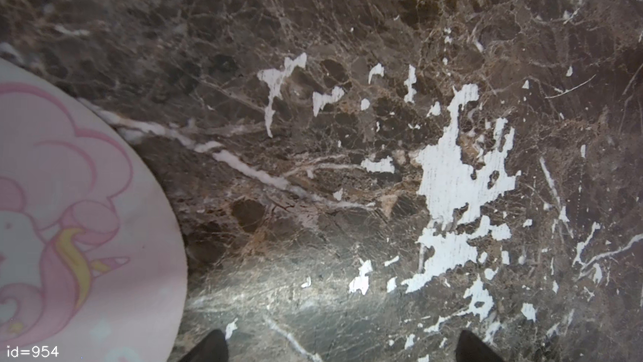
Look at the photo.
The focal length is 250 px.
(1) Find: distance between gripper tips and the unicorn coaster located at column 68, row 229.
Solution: 0.122 metres
